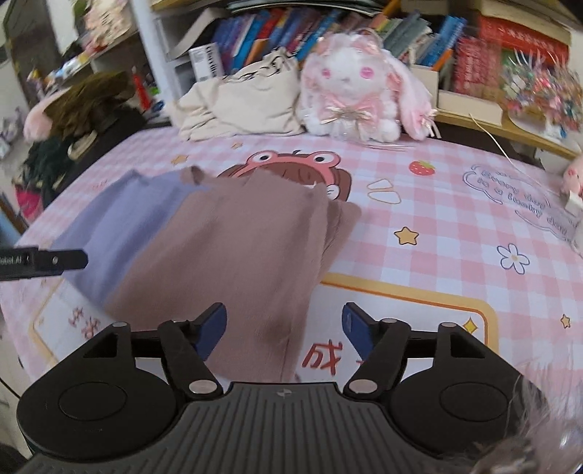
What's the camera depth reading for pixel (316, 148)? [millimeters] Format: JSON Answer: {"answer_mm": 398}
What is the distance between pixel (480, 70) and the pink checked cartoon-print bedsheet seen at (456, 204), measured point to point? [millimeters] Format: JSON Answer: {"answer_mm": 296}
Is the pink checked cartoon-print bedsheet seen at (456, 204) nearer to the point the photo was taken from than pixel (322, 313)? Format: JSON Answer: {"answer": false}
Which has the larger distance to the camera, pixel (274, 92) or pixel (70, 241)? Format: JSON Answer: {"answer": "pixel (274, 92)"}
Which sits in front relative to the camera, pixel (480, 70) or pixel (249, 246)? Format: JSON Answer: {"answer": "pixel (249, 246)"}
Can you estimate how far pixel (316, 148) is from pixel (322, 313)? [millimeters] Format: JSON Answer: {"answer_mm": 273}
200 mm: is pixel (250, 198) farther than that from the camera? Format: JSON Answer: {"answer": true}
